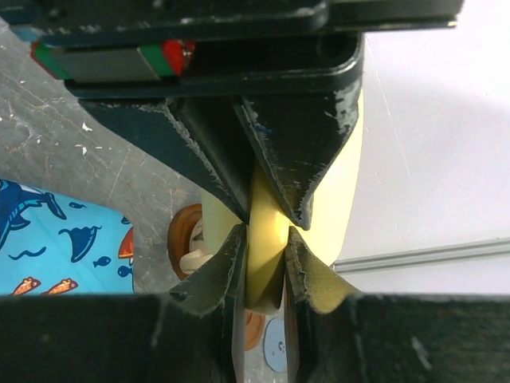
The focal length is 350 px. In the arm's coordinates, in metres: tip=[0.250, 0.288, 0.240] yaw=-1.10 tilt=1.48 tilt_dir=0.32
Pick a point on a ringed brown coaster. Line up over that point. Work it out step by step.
Ringed brown coaster: pixel (188, 215)
Spot straight below the gripper: (30, 285)
Error right in the picture ≈ 0.165 m
Error up in the picture ≈ 0.127 m
Picture right, in the arm's axes = (cos(yaw), sin(yaw)) = (cos(-1.10), sin(-1.10)) = (0.454, -0.891)
Picture up, in the arm's axes = (-sin(yaw), cos(yaw)) = (0.891, 0.454)
Move = error right × picture right + error up × picture up = 0.165 × (0.454, -0.891) + 0.127 × (0.891, 0.454) = (0.188, -0.089) m
Goal = tip + move = (0.250, 0.288) + (0.188, -0.089) = (0.438, 0.199) m
Length of the move = √(0.188² + (-0.089)²) = 0.208 m
Lined up before moving (within 0.02 m)? 0.208 ≥ 0.02, so no
